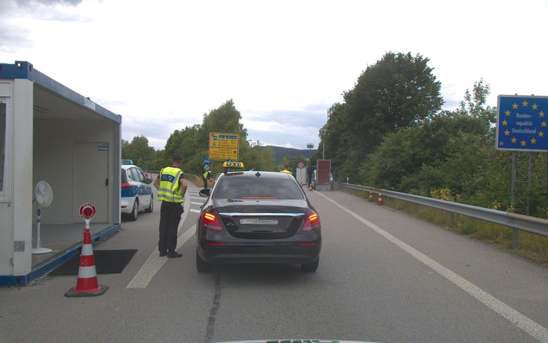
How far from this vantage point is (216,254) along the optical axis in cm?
597

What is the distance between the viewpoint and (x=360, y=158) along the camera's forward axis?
43.9 metres

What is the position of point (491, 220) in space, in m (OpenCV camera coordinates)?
(5.01, 1.16, 10.84)

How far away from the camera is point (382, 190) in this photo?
922 inches

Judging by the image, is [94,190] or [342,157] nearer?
[94,190]

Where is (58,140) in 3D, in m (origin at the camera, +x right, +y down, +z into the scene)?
(-5.55, -0.68, 11.63)

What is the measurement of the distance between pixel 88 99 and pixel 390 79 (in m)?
37.4

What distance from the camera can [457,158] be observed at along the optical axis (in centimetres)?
2113

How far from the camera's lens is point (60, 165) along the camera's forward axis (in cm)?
1167

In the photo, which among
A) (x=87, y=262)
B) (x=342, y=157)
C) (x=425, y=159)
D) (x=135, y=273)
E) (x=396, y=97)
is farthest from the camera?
(x=342, y=157)

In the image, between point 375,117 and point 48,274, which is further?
point 375,117

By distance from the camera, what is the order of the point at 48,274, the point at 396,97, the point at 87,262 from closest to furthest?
the point at 87,262 → the point at 48,274 → the point at 396,97

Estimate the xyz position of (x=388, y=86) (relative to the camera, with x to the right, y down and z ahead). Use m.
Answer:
(9.66, -6.87, 40.55)

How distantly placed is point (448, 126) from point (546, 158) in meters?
8.36

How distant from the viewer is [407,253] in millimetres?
8793

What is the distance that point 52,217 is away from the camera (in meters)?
11.6

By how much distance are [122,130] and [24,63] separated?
5948 mm

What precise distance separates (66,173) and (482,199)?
11.7m

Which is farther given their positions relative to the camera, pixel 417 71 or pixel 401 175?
pixel 417 71

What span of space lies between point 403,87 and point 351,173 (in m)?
10.2

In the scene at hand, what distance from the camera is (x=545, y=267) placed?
25.4 feet

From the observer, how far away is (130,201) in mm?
13344

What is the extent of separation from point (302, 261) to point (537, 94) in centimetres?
1074
